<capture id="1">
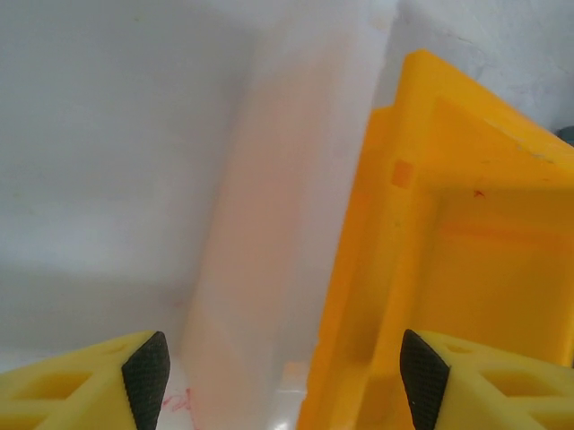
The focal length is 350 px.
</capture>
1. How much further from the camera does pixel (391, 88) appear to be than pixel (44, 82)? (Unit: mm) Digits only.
67
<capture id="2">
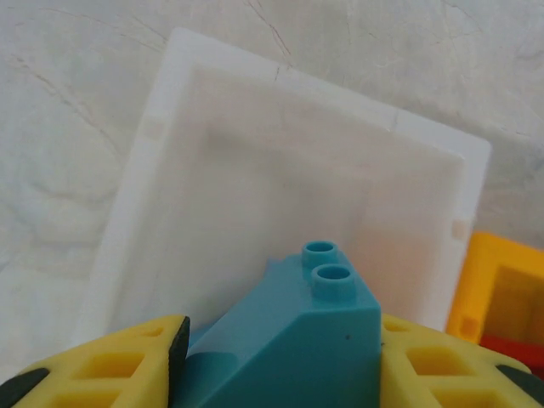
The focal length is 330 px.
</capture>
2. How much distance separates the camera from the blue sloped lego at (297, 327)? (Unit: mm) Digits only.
72
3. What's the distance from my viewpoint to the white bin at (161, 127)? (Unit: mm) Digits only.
106
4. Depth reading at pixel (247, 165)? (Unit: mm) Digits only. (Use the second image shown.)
184
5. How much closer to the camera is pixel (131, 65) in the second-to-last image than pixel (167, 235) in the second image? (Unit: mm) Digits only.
49
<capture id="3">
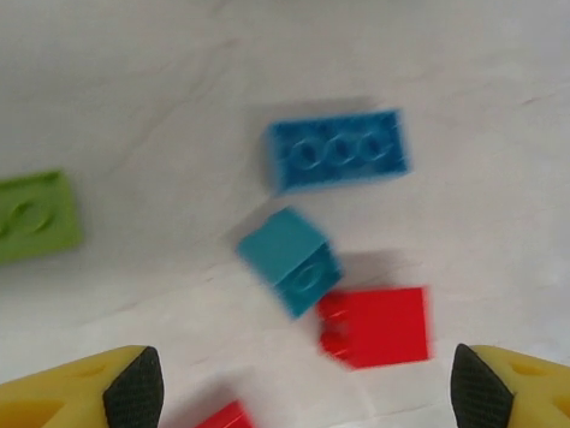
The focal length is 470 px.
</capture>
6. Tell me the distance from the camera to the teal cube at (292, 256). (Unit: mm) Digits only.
196
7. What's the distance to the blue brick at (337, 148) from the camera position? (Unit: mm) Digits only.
215
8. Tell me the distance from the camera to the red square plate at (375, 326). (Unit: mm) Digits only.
199
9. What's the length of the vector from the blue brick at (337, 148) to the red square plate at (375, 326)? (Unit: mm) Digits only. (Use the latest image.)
80
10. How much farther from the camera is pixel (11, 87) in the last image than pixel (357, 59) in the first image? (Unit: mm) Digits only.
109
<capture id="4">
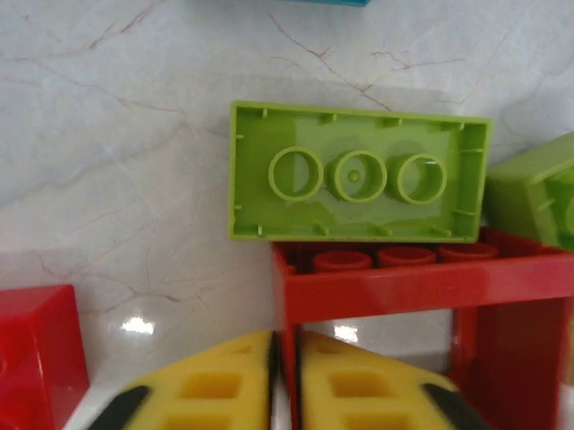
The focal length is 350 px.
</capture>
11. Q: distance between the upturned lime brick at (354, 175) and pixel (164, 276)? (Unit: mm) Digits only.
57
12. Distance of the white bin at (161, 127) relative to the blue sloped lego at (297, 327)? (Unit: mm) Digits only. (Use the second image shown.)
74
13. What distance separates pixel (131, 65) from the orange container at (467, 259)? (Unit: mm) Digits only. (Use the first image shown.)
184
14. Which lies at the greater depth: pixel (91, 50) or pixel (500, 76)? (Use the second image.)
pixel (500, 76)
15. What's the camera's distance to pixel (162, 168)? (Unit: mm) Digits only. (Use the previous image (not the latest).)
216
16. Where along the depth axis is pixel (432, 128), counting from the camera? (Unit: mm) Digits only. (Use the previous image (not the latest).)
251
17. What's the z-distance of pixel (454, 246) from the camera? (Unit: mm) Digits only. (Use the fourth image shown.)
91
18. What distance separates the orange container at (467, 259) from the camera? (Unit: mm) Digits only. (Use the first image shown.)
188
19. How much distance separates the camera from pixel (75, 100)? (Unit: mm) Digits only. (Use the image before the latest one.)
210
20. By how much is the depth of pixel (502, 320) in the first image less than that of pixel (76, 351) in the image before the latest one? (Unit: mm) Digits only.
33
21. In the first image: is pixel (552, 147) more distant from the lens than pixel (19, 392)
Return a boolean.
True
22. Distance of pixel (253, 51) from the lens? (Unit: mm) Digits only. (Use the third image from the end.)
189
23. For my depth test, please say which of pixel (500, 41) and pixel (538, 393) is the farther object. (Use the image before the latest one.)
pixel (500, 41)
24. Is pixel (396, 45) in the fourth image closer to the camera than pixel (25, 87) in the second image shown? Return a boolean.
True
